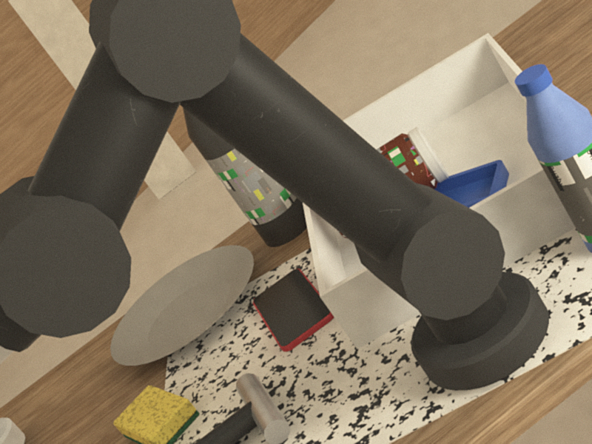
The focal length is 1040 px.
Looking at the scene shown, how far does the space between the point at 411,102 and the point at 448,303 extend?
553mm

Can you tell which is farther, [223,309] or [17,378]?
[17,378]

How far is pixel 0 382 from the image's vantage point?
372.4 cm

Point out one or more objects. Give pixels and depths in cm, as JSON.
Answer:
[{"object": "sponge", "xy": [156, 417], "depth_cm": 113.7}, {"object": "hammer", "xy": [251, 416], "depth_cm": 104.7}]

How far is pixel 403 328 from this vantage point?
41.58 inches

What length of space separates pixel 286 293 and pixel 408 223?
402 mm

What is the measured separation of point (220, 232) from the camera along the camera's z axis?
3.700 m

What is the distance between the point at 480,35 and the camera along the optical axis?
150.40 inches

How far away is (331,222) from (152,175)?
11.475ft

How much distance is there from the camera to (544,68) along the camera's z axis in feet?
2.964

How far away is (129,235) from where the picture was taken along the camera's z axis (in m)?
4.201

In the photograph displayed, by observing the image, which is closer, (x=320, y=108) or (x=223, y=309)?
(x=320, y=108)

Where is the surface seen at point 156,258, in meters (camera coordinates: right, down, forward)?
(-0.517, 0.136, 3.843)

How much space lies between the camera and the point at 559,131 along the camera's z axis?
2.974ft

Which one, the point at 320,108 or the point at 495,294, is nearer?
the point at 320,108

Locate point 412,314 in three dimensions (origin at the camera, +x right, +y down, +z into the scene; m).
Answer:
(0.119, 0.094, 1.060)

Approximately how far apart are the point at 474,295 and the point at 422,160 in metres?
0.321

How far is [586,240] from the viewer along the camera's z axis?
973 mm
